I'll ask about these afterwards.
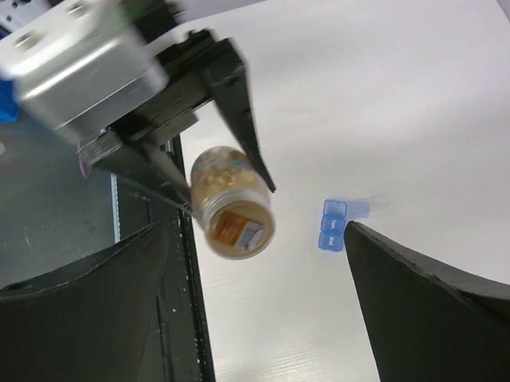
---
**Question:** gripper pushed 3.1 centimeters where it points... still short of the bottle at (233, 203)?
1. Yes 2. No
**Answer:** 2

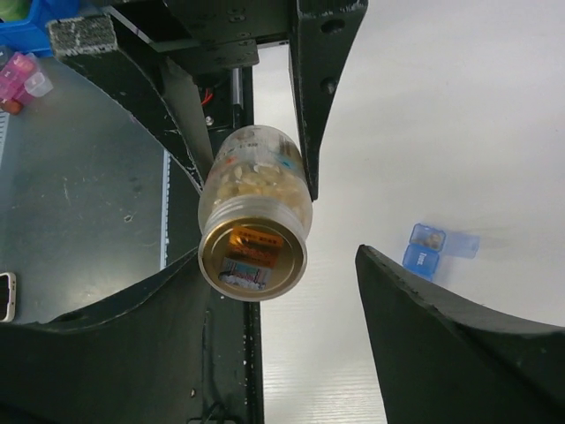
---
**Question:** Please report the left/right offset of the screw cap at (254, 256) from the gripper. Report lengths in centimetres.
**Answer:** 1.0 centimeters left

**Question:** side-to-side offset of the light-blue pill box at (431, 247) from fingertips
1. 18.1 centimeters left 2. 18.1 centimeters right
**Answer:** 2

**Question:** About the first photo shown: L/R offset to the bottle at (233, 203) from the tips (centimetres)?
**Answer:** 1.3 centimeters left

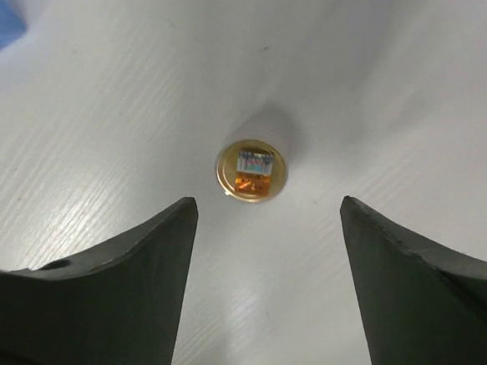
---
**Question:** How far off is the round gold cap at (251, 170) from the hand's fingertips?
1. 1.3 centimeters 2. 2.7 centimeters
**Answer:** 2

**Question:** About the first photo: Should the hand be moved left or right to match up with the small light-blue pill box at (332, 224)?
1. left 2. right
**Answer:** 2

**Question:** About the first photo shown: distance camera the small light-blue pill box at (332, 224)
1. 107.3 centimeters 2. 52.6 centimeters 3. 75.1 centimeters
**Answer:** 2

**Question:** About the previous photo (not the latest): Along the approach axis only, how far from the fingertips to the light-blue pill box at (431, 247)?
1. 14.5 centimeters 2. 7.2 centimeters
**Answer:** 1

